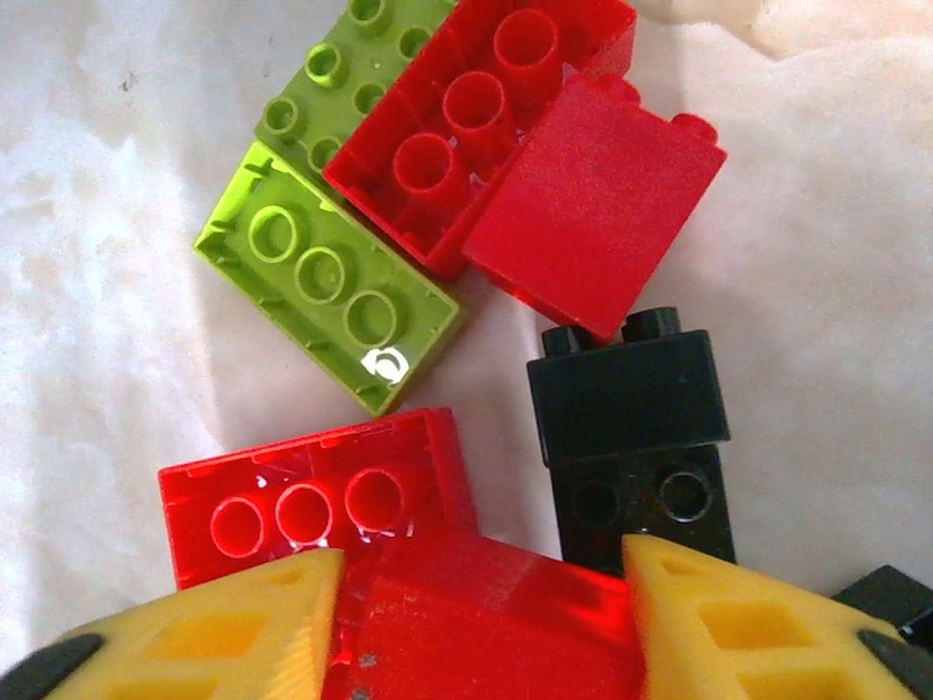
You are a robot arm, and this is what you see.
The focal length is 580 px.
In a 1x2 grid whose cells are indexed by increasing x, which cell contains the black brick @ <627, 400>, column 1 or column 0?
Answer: column 1
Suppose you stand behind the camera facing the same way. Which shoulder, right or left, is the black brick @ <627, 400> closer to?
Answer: right
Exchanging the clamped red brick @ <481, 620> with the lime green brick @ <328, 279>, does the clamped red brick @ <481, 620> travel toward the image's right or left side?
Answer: left
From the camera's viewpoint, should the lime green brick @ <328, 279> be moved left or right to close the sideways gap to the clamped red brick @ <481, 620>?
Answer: right
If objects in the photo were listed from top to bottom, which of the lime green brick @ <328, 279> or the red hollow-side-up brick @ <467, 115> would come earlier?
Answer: the red hollow-side-up brick
